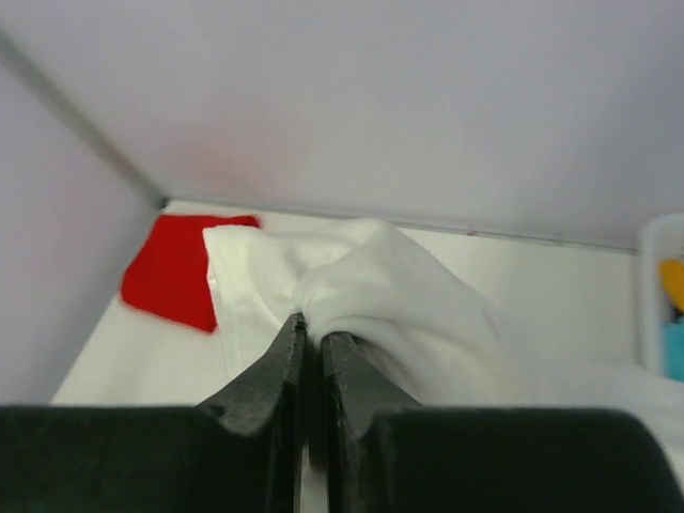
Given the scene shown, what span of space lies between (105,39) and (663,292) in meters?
0.841

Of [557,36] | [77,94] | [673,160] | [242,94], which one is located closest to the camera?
[557,36]

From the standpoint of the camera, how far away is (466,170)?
2.120 ft

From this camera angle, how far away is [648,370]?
545 millimetres

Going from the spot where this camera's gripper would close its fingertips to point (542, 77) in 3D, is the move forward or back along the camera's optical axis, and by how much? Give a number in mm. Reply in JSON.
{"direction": "forward", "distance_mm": 336}

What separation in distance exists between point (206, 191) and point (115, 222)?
204 mm

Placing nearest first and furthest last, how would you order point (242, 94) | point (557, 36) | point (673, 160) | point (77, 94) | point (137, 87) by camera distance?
point (557, 36)
point (673, 160)
point (242, 94)
point (137, 87)
point (77, 94)

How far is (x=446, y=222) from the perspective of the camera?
76.5 cm

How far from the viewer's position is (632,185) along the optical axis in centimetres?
56.5

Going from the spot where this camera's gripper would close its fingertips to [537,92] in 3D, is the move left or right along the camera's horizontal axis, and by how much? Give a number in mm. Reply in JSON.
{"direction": "right", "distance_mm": 215}

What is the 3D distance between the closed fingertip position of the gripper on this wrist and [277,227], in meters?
0.757

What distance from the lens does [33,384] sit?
85.6 centimetres

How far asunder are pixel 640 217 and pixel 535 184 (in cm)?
13.4

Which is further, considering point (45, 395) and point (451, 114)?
point (45, 395)

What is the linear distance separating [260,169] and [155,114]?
20.6 cm

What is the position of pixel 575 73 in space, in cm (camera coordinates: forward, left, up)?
(46.8, -23.0, 18.1)

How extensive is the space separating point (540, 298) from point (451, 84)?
1.050 ft

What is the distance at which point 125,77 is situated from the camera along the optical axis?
736mm

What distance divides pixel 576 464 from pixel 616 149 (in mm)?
590

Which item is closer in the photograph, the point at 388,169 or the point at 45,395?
the point at 388,169

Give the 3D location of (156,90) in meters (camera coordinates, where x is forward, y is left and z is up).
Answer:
(0.738, 0.303, 0.271)

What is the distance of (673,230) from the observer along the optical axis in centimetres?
55.2

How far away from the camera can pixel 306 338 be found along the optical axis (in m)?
0.114

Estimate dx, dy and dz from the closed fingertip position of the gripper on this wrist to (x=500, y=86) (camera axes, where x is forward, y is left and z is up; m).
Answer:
(0.362, -0.180, 0.205)

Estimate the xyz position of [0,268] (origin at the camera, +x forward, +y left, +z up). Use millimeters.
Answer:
(769, 597, -21)

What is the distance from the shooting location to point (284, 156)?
771 mm

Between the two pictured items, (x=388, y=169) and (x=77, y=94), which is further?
(x=77, y=94)
